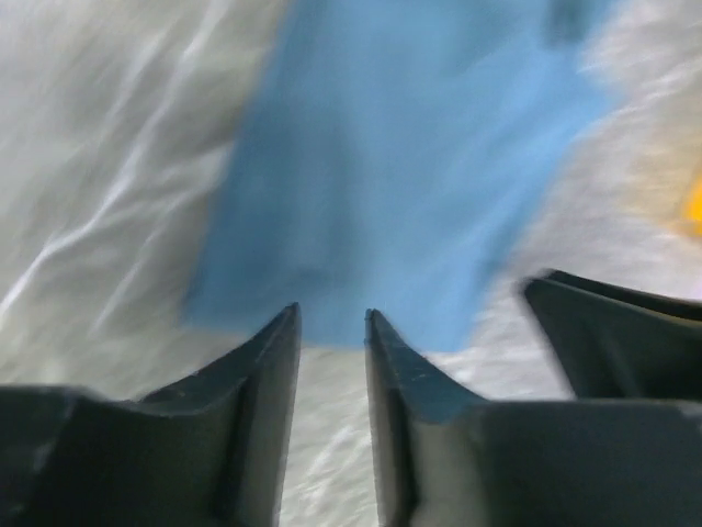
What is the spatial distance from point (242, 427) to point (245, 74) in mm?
138

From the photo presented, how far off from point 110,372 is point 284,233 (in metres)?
0.095

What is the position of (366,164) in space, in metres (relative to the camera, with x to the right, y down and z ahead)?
(0.008, -0.048, 0.202)

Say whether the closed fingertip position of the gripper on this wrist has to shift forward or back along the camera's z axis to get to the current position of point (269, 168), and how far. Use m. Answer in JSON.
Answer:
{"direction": "forward", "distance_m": 0.029}

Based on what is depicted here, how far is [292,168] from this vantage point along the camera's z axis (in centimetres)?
18.3

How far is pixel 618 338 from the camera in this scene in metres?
0.191

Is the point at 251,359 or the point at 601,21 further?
the point at 601,21

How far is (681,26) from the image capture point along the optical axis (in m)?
0.319

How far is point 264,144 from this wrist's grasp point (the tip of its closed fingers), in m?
0.077

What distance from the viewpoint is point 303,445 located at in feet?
0.881

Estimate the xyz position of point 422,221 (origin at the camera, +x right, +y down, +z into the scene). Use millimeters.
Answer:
(40, -24, 232)

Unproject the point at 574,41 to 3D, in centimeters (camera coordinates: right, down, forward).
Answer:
(13.0, -13.0, 24.6)

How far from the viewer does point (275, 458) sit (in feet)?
0.331

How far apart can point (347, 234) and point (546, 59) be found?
0.146 metres

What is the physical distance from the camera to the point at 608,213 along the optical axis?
374 millimetres

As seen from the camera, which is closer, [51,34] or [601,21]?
[51,34]

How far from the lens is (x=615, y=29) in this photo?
276 millimetres

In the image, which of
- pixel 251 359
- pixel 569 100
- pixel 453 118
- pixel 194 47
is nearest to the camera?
pixel 251 359

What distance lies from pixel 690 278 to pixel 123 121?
70.4cm

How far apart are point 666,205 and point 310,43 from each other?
435mm

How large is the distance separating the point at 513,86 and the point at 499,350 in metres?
0.219

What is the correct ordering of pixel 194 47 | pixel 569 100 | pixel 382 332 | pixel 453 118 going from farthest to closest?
pixel 569 100
pixel 453 118
pixel 194 47
pixel 382 332

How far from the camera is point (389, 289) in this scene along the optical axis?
24.1 centimetres

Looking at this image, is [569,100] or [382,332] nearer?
[382,332]

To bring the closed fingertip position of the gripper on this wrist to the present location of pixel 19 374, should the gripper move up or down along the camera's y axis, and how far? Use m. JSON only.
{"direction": "down", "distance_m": 0.023}

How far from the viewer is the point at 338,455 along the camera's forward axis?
293 mm

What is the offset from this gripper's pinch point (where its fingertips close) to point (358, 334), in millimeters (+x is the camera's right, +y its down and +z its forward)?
(11, 21, 95)
